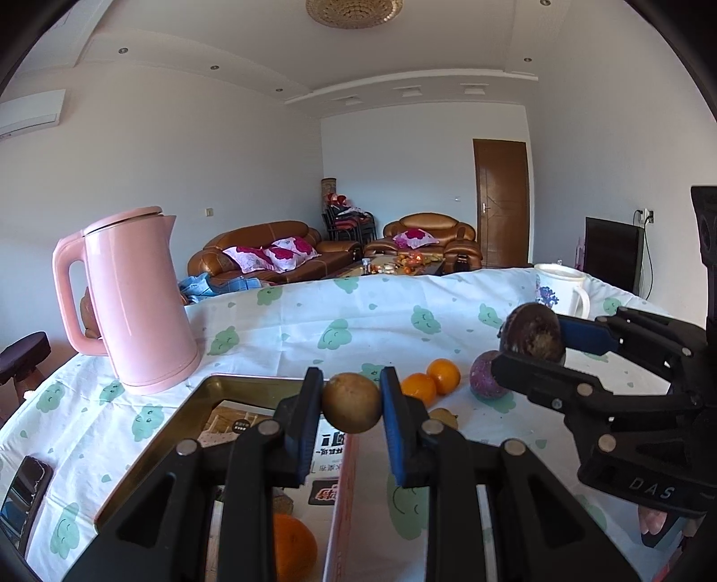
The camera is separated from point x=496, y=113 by 10.1 feet.
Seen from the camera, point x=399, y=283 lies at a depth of 1.5 feet.
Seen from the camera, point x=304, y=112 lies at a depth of 12.3 feet.
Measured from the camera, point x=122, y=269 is 0.8 feet away.
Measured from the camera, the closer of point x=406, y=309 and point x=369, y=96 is point x=406, y=309.
